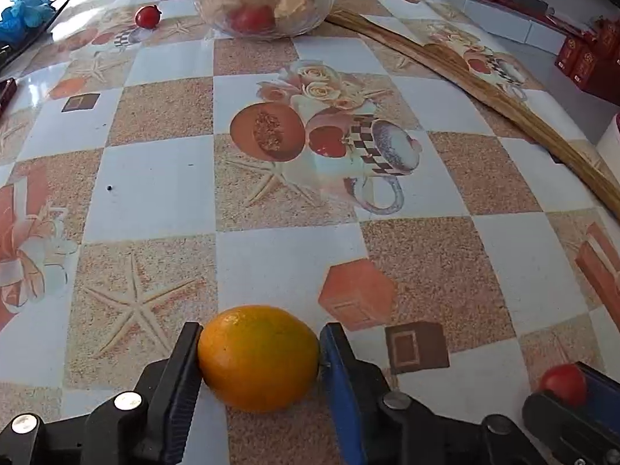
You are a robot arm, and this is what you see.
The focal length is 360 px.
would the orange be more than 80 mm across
No.
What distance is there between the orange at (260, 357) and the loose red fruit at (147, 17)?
Roughly 310 mm.
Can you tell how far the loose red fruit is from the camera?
Roughly 265 mm.
